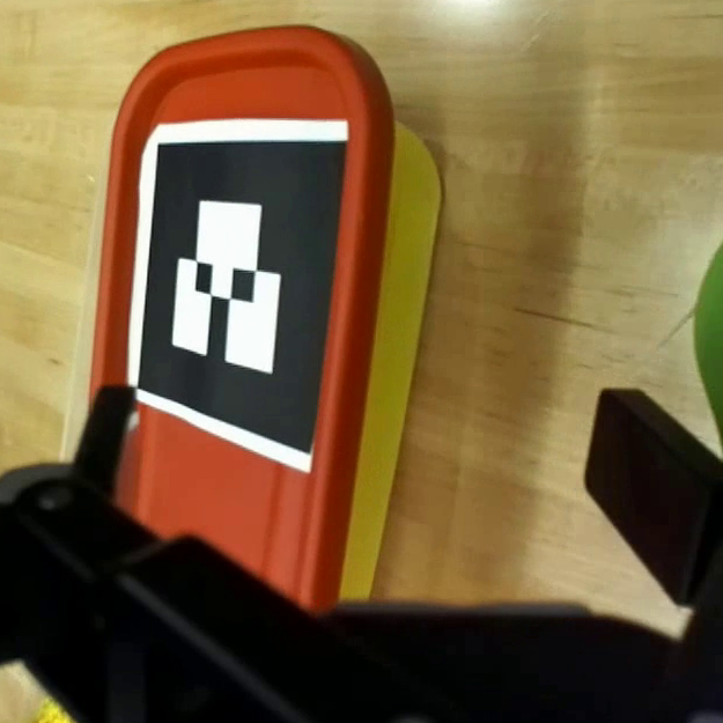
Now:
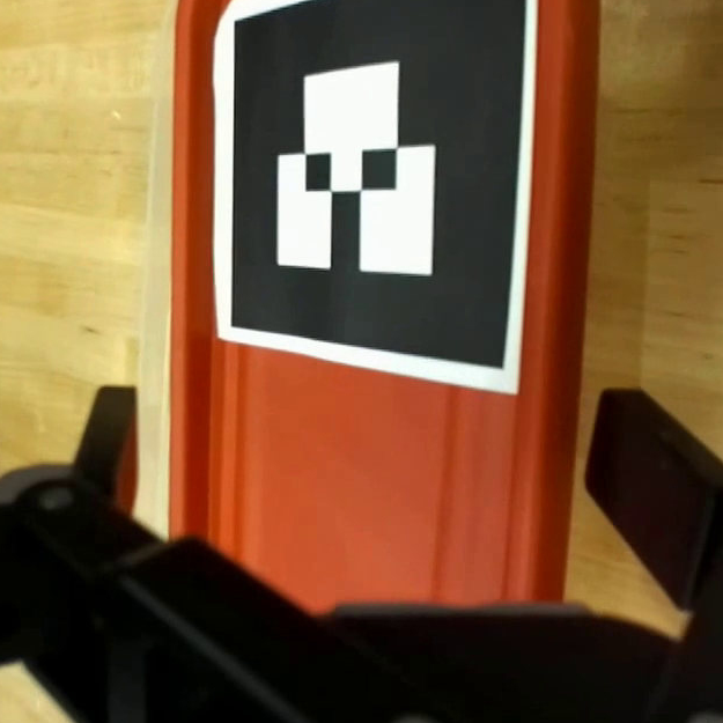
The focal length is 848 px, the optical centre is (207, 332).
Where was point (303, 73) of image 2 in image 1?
[199, 198]
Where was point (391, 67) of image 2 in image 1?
[256, 208]
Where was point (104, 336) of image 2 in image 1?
[65, 368]
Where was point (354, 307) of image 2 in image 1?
[220, 388]
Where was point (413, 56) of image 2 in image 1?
[271, 203]
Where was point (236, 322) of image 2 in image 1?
[140, 384]
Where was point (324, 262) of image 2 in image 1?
[202, 349]
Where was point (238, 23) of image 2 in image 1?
[160, 146]
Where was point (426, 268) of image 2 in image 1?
[268, 368]
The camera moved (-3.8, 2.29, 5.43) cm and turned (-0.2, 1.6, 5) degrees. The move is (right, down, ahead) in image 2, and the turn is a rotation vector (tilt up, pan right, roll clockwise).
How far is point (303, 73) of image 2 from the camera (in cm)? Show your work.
Same point in image 1: (199, 198)
Lens distortion: small
With the camera's turn undone = (199, 198) rotated by (0.2, -1.6, -5) degrees = (164, 197)
Parallax in x = 164 − 303 = -139 px
Pixels from centre = 164 − 207 = -43 px
Depth = (focal length × move right − pixels from centre × move ahead) ÷ parallax = (848 × (-3.8) − (-43) × 5.43) ÷ (-139) = (-3222.4 − (-233.49)) ÷ (-139) = -2988.91 ÷ (-139) = 21.5 cm
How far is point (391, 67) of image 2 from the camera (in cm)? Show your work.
Same point in image 1: (256, 208)
Lens distortion: small
With the camera's turn undone = (256, 208) rotated by (0.2, -1.6, -5) degrees = (221, 202)
Parallax in x = 221 − 391 = -170 px
Pixels from centre = 221 − 207 = 14 px
Depth = (focal length × move right − pixels from centre × move ahead) ÷ parallax = (848 × (-3.8) − 14 × 5.43) ÷ (-170) = (-3222.4 − 76.02) ÷ (-170) = -3298.42 ÷ (-170) = 19.4 cm
